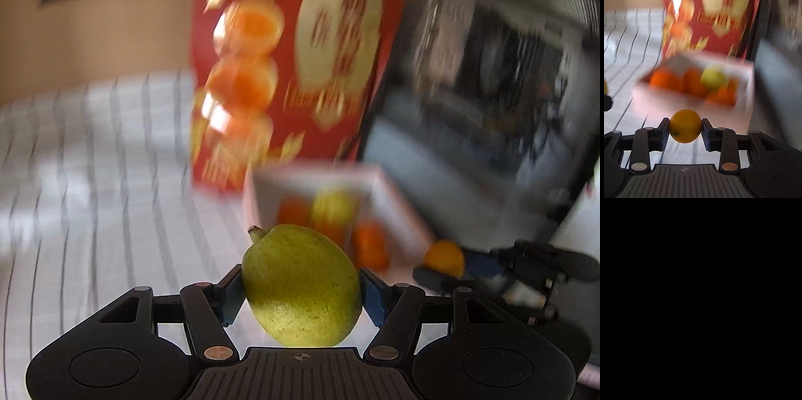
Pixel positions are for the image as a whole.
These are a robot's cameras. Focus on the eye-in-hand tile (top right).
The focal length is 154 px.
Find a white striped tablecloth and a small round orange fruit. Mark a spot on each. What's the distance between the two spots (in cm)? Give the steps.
White striped tablecloth: at (604, 45), depth: about 46.3 cm
Small round orange fruit: at (685, 126), depth: about 11.4 cm
Gap across the image: about 31.9 cm
Depth gap = 46.3 - 11.4 = 34.9 cm
Straight-line distance = sqrt(gap across the image^2 + depth gap^2) = sqrt(31.9^2 + 34.9^2) = 47.3 cm
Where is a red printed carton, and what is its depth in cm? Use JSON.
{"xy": [699, 24], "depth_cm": 35.8}
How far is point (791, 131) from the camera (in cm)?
17.6
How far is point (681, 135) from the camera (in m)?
0.114
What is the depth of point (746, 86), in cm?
35.4
